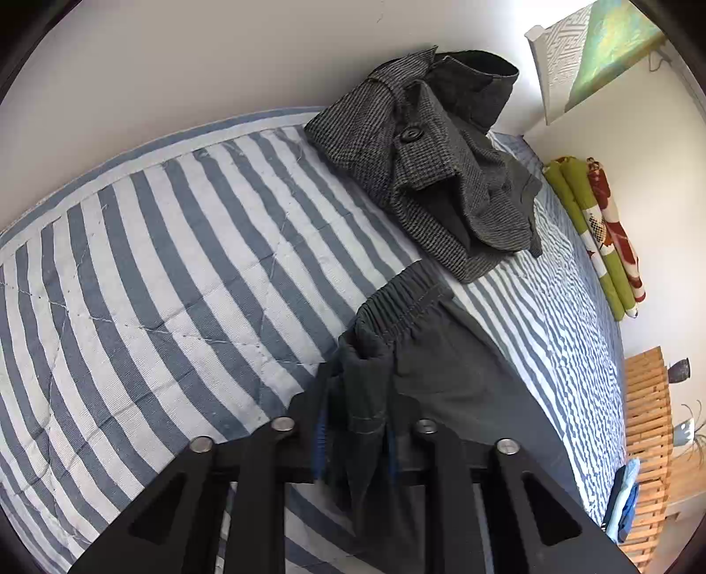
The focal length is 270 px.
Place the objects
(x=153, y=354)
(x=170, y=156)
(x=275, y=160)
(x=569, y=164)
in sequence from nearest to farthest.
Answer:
(x=153, y=354)
(x=170, y=156)
(x=275, y=160)
(x=569, y=164)

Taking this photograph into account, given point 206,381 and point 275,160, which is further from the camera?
point 275,160

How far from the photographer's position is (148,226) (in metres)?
0.124

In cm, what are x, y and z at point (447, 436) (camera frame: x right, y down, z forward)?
(2.7, 4.0, 6.8)

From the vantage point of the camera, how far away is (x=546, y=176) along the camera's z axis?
907 mm

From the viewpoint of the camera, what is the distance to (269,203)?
0.172m

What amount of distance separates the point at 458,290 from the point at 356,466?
181 mm

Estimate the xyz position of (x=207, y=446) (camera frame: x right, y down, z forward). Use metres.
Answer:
(-0.042, 0.042, 0.061)

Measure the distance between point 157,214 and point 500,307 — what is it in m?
0.319

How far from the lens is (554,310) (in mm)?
363

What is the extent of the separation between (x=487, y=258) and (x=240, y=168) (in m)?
0.239

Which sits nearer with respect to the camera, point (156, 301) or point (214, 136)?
point (156, 301)

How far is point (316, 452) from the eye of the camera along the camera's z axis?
0.065m

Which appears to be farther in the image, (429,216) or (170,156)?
(429,216)

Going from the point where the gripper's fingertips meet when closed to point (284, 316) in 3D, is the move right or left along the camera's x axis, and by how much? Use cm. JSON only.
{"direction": "left", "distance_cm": 4.0}

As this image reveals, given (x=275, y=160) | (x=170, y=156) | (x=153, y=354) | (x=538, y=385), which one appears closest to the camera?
(x=153, y=354)

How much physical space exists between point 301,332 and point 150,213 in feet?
0.400

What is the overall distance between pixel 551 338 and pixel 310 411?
0.389 metres

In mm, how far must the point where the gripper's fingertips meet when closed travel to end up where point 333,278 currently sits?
68

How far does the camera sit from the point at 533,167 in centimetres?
81.5

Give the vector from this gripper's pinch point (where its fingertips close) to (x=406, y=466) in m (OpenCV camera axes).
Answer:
(0.014, 0.010, -0.069)

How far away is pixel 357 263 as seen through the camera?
0.189m

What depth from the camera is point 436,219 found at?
0.214 m

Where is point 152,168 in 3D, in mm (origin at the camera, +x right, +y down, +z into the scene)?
(-138, -89, 131)

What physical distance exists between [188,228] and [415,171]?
16.4 cm

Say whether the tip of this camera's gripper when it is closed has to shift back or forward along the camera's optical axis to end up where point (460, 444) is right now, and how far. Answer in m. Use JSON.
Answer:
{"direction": "back", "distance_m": 0.067}

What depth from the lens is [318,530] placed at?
0.112 m
